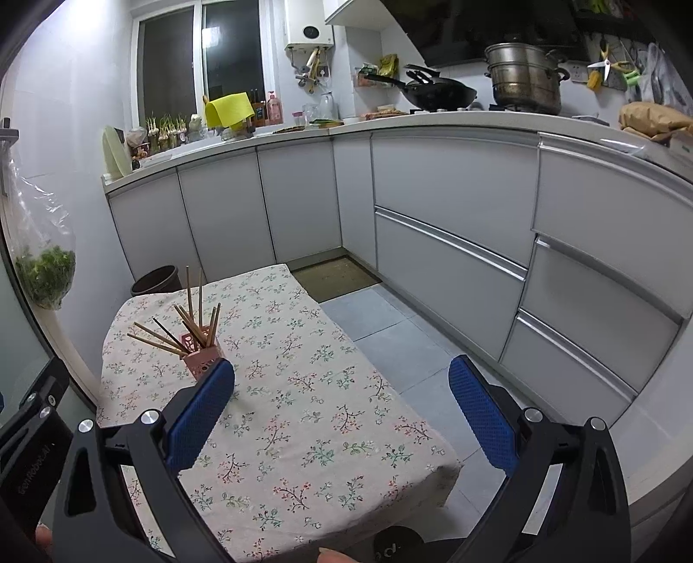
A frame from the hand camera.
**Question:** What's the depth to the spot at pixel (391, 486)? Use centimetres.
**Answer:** 27.5 cm.

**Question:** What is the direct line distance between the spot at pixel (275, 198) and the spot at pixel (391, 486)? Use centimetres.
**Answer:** 128.4 cm.

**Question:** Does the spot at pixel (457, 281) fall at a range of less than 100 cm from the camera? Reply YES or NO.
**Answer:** YES.

